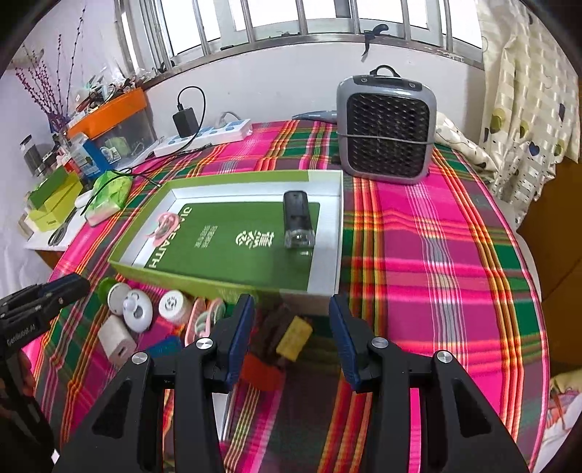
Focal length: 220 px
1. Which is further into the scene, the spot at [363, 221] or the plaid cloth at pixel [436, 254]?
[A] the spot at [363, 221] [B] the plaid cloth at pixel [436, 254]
[A] the spot at [363, 221]
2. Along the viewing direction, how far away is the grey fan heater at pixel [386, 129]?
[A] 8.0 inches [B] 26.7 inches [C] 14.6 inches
[A] 8.0 inches
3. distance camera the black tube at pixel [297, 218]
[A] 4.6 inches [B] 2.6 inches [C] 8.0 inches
[C] 8.0 inches
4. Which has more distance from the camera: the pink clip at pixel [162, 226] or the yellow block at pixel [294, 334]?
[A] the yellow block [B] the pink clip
[B] the pink clip
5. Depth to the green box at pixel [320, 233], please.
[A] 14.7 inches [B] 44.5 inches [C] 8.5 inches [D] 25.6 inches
[C] 8.5 inches
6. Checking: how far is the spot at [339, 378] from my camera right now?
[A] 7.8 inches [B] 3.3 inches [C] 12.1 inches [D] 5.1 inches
[D] 5.1 inches
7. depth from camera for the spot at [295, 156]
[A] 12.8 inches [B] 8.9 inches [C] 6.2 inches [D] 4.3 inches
[A] 12.8 inches
